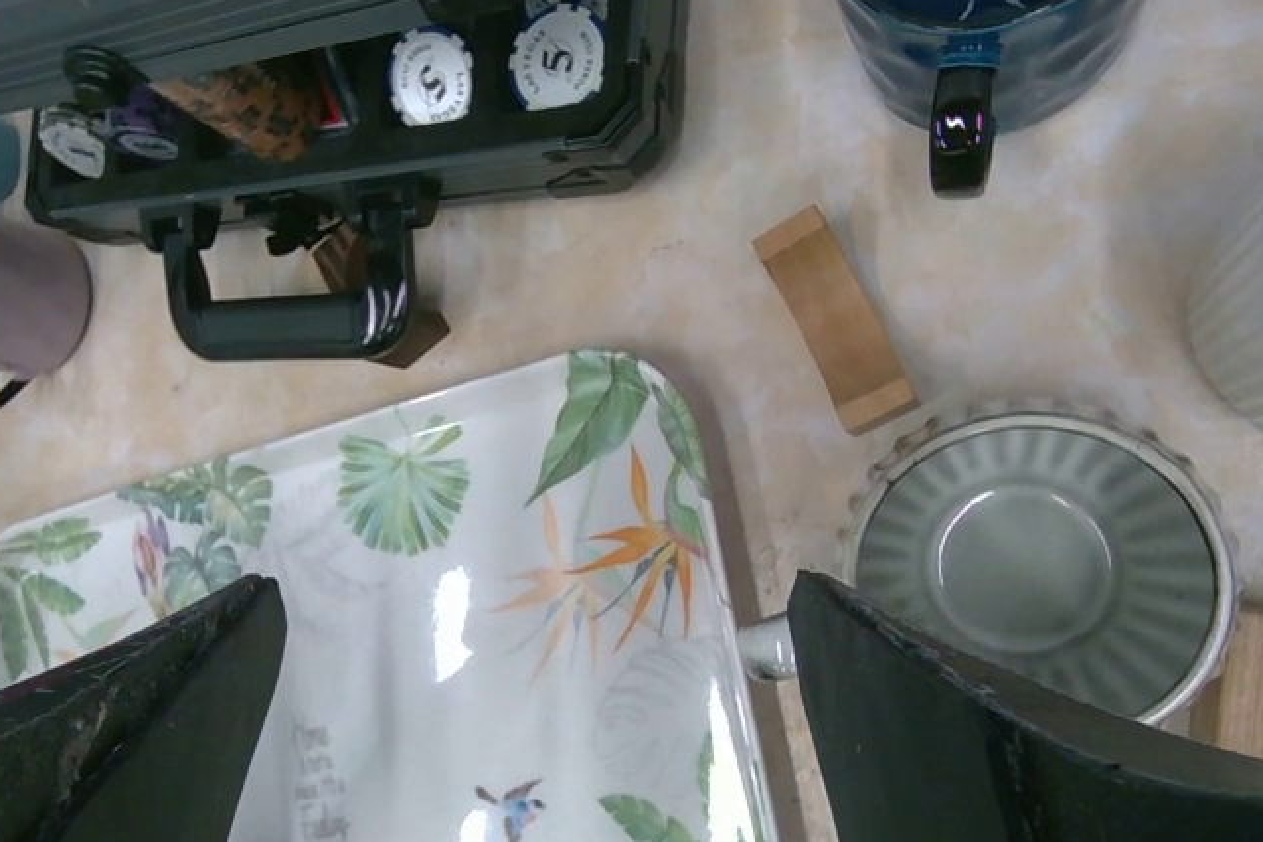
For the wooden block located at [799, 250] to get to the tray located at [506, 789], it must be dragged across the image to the left.
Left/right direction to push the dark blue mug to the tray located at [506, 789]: left.
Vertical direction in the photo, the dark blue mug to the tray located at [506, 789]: down.
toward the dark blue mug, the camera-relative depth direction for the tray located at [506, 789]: closer
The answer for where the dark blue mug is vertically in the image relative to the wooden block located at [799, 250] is up.
